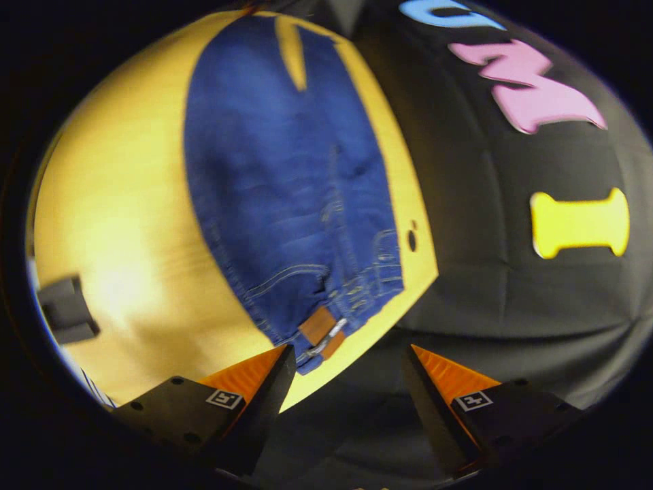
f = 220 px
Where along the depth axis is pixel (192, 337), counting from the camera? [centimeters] 14.2 cm
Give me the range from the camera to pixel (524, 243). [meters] 0.357 m
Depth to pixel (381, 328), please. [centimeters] 34.0 cm
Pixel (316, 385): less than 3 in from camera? No
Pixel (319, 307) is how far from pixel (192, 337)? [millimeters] 134 mm
